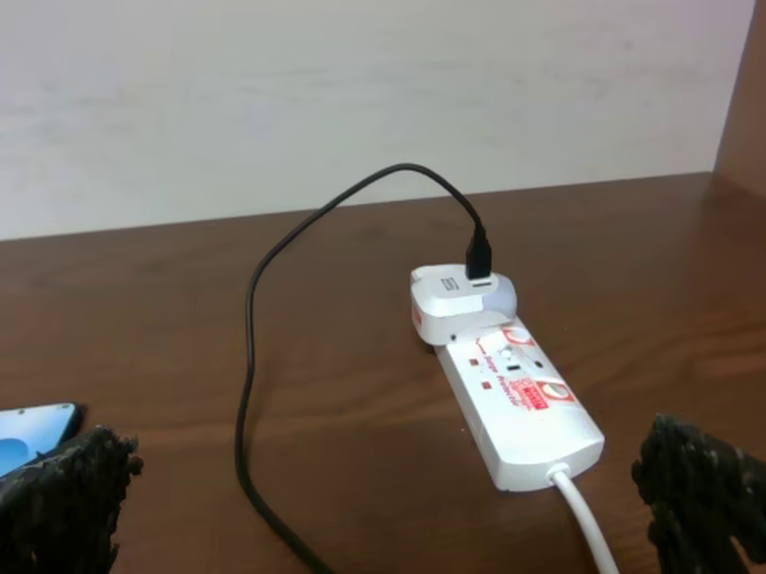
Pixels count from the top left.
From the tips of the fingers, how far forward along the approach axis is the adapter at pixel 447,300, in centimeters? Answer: 23.6 centimeters.
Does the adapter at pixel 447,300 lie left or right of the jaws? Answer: Right.
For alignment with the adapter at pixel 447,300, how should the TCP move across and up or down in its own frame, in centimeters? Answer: 4.9 centimeters right, 8.1 centimeters down.
